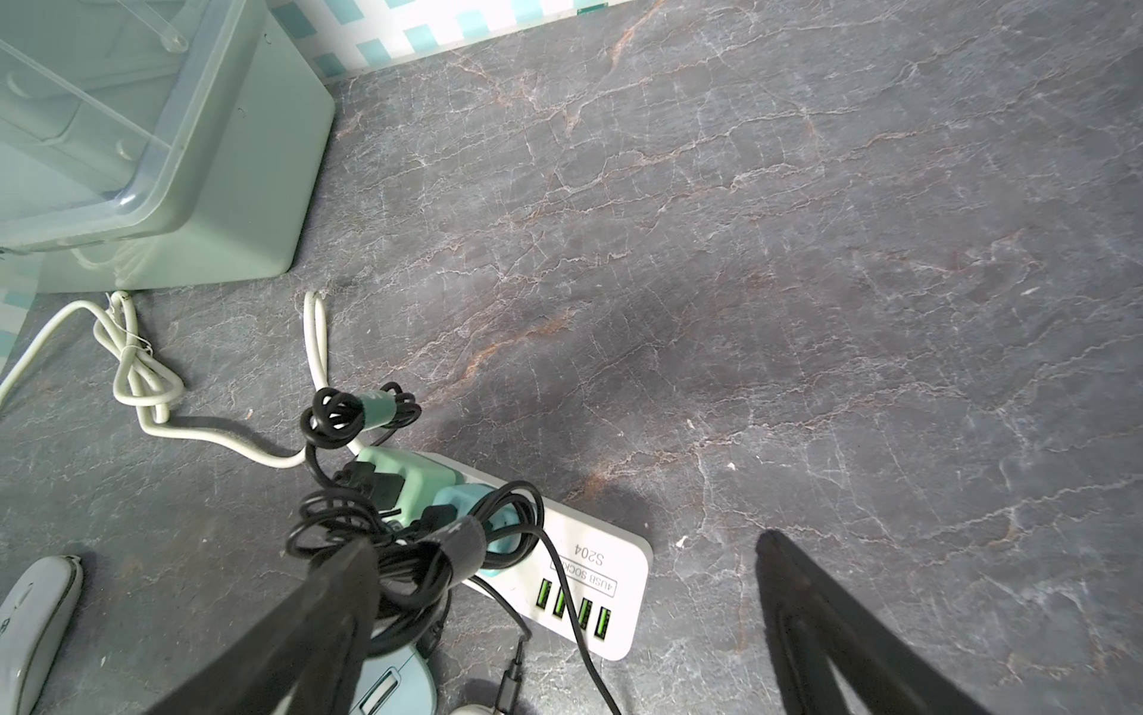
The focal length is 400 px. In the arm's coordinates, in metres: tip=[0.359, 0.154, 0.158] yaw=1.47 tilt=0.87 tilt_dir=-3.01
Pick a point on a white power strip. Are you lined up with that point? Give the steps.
White power strip: pixel (605, 557)
Spot straight below the gripper: (626, 544)
Gap right in the picture ≈ -0.012 m
Gap up in the picture ≈ -0.005 m
Picture right, in the arm's axes = (cos(yaw), sin(yaw)) = (cos(1.47), sin(1.47)) = (0.101, 0.995)
Picture up, in the arm's axes = (-sin(yaw), cos(yaw)) = (-0.995, 0.101)
Move = gap right * picture right + gap up * picture up = -0.012 * (0.101, 0.995) + (-0.005) * (-0.995, 0.101) = (0.004, -0.012) m
New position = tip + move = (0.359, 0.154) + (0.004, -0.012) = (0.363, 0.142) m
Distance to move = sqrt(0.004^2 + (-0.012)^2) = 0.013 m
Lined up (within 0.02 m)? 0.013 < 0.02, so yes
